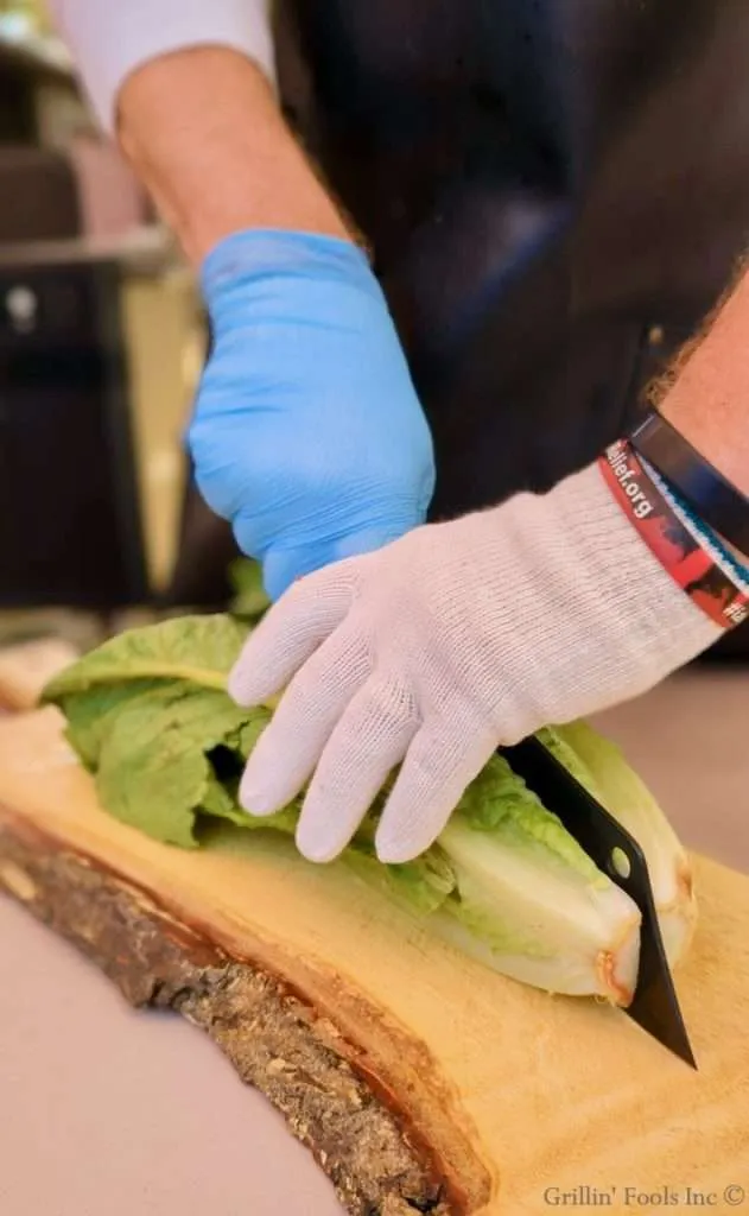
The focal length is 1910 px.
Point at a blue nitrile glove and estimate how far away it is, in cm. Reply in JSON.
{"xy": [305, 405], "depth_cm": 81.0}
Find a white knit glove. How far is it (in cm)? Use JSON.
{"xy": [452, 659], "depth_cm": 68.8}
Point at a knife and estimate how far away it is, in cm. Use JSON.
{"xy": [621, 873], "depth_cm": 70.2}
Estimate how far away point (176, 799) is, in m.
0.80
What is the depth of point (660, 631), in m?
0.68
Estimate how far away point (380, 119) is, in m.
0.93
